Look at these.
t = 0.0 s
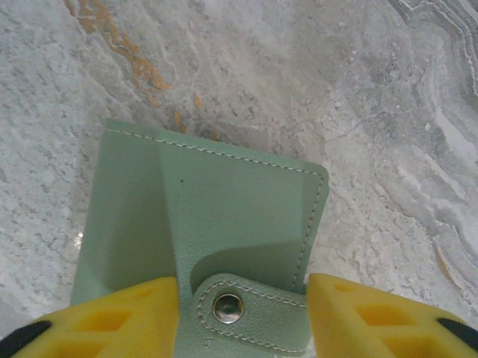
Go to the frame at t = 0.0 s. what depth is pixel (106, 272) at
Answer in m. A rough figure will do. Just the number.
0.09

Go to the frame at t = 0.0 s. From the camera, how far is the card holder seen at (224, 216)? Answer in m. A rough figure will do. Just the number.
0.09

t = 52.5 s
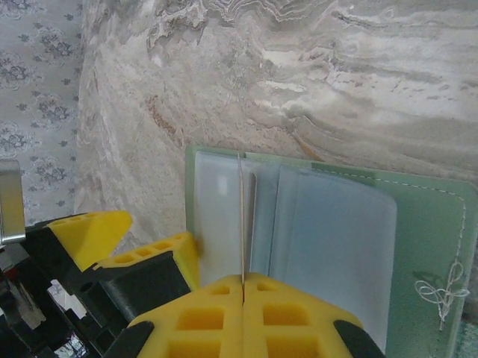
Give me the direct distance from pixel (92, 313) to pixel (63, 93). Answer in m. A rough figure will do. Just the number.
0.53

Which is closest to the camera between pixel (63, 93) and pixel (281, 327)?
pixel (281, 327)

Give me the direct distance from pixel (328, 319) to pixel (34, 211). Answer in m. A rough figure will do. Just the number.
0.62

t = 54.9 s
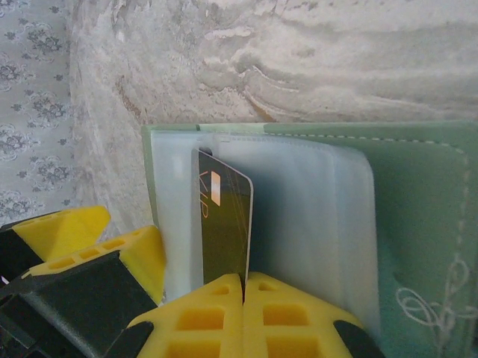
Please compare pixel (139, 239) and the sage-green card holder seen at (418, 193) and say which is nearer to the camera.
sage-green card holder seen at (418, 193)

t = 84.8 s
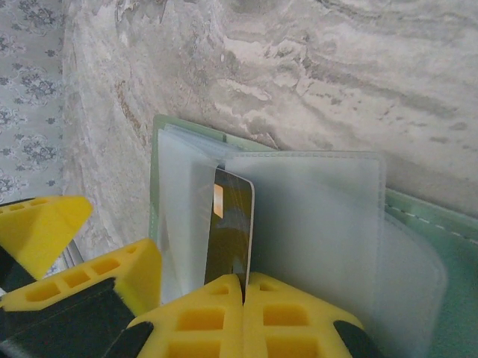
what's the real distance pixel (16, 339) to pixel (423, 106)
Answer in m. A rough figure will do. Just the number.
0.13

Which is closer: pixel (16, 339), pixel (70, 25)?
pixel (16, 339)

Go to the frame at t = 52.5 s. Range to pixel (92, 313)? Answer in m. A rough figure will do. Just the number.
0.13

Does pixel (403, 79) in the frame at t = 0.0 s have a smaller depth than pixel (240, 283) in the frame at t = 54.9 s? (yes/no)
No.

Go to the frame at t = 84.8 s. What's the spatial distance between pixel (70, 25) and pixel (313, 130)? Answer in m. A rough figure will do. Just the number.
0.44

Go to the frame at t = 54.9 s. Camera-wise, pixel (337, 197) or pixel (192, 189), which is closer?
pixel (337, 197)

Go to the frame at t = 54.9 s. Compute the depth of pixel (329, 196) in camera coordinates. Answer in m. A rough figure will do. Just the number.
0.07

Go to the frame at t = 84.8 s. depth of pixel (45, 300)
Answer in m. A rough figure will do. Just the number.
0.10

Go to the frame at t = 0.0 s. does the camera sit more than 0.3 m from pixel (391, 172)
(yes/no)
No.

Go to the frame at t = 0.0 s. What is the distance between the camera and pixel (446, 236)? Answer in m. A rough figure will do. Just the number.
0.12

